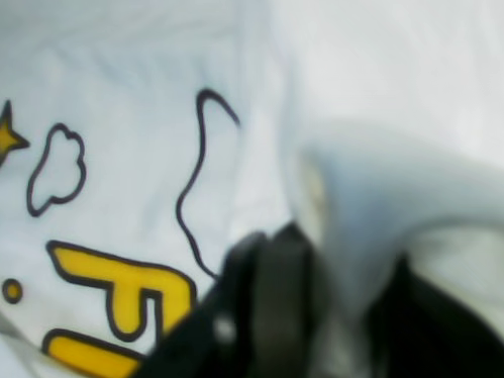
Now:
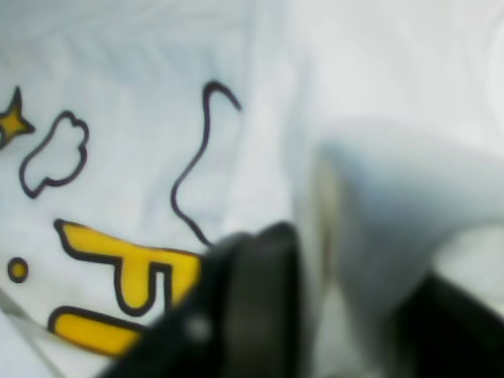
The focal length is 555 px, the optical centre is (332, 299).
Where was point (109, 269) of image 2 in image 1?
[101, 293]
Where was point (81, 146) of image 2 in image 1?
[79, 160]
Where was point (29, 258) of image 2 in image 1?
[23, 279]
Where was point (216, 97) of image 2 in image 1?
[210, 105]
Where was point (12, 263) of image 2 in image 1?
[6, 284]
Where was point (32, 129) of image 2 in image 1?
[26, 144]
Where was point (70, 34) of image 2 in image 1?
[62, 46]
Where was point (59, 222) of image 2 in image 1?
[52, 244]
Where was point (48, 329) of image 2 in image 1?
[43, 351]
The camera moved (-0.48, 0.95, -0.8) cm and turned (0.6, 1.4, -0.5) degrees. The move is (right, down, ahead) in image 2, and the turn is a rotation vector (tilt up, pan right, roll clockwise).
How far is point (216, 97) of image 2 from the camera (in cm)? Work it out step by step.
In image 1: (210, 105)
Lens distortion: small
With the camera's turn undone = (210, 105) rotated by (-0.6, -1.4, 0.5) degrees = (198, 109)
Shift in x = 198 - 216 = -18 px
Pixels from centre = 198 - 332 = -134 px
Depth = (focal length · move right - pixels from centre · move ahead) / shift = (555 · (-0.48) - (-134) · (-0.8)) / (-18) = (-266.4 - 107.2) / (-18) = -373.6 / (-18) = 20.8 cm
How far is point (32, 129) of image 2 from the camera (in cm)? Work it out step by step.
In image 1: (26, 144)
Lens distortion: small
With the camera's turn undone = (26, 144) rotated by (-0.6, -1.4, 0.5) degrees = (10, 145)
Shift in x = 10 - 32 = -22 px
Pixels from centre = 10 - 332 = -322 px
Depth = (focal length · move right - pixels from centre · move ahead) / shift = (555 · (-0.48) - (-322) · (-0.8)) / (-22) = (-266.4 - 257.6) / (-22) = -524 / (-22) = 23.8 cm
